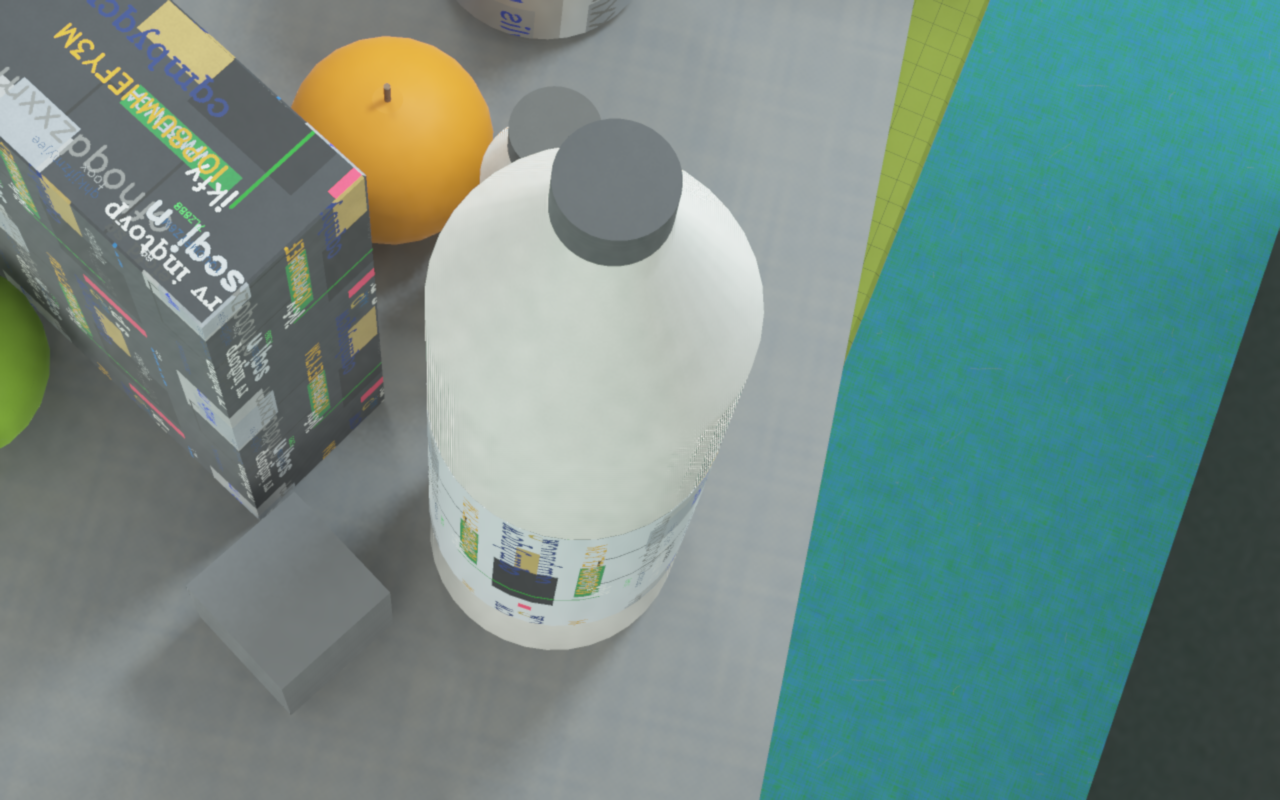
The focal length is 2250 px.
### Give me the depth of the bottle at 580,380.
0.550 metres

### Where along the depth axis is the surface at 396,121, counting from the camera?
0.774 metres

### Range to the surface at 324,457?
0.803 metres

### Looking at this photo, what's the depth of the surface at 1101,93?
1.765 metres

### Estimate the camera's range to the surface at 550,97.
0.716 metres

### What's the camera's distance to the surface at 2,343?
0.749 metres

